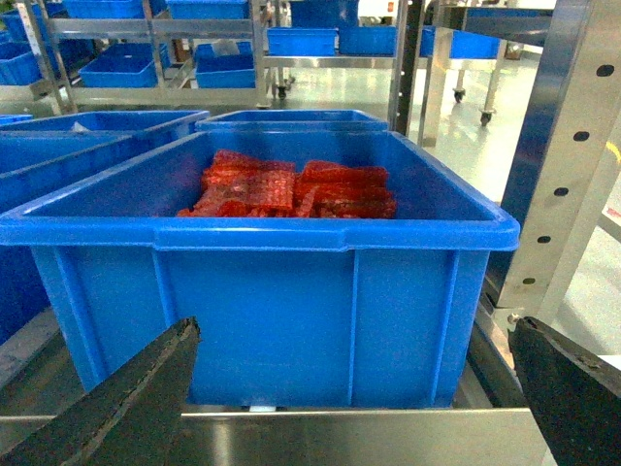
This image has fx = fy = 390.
**Do we move right or left to line up with the blue bin @ x=317, y=311?**
left

**How far must I push the gripper forward so the fingertips line up with the blue bin @ x=317, y=311? I need it in inches. Leave out the unit.**
5.4

